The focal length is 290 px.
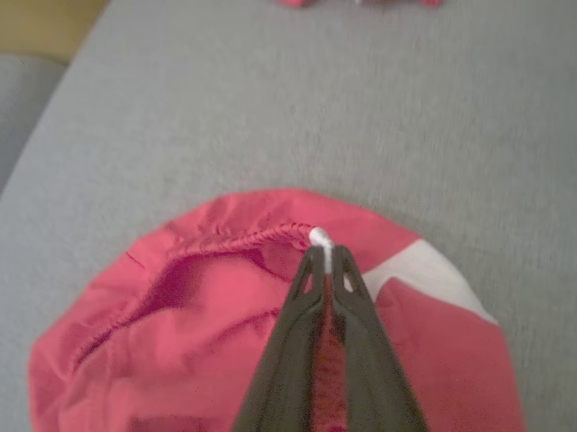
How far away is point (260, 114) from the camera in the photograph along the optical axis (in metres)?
0.20

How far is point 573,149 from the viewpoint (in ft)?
0.49

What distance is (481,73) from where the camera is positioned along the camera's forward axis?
6.73 inches

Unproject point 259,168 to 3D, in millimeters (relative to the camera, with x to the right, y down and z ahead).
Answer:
(-17, -29, 186)

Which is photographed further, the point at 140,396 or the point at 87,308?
the point at 87,308

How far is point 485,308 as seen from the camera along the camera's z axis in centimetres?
13.2

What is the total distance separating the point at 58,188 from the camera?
0.792ft

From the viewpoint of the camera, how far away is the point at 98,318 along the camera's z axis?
157 millimetres

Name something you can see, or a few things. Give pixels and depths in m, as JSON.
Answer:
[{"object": "garment", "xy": [195, 312], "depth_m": 0.138}]

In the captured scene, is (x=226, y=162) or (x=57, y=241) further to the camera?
(x=57, y=241)

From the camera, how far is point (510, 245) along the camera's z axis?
0.456ft

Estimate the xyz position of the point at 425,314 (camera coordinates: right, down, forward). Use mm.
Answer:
(55, 39, 110)

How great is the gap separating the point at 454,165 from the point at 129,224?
0.20 metres

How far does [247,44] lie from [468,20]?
0.509 ft

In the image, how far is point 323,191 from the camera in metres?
0.17

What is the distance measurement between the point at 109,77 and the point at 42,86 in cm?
25.2

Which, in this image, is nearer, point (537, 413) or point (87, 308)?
point (537, 413)

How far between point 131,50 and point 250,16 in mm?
111
